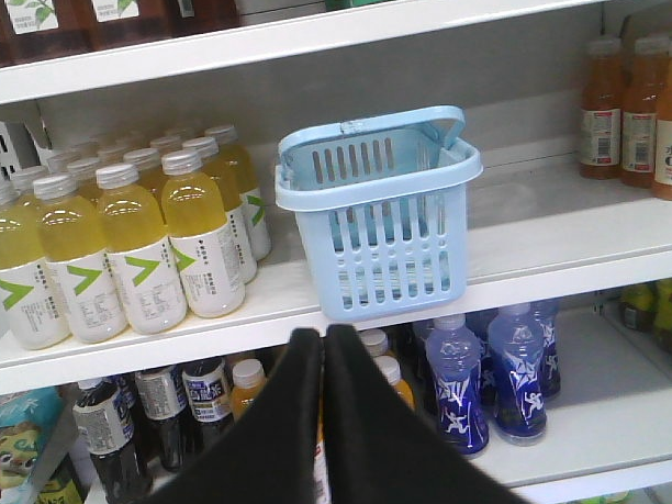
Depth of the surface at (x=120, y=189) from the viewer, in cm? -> 54.7 centimetres
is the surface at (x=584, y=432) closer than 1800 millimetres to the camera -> yes
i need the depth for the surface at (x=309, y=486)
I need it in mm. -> 65 millimetres
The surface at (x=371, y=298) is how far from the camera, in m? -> 0.543 metres
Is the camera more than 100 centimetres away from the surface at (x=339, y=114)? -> no
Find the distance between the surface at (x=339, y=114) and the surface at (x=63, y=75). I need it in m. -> 0.465 metres
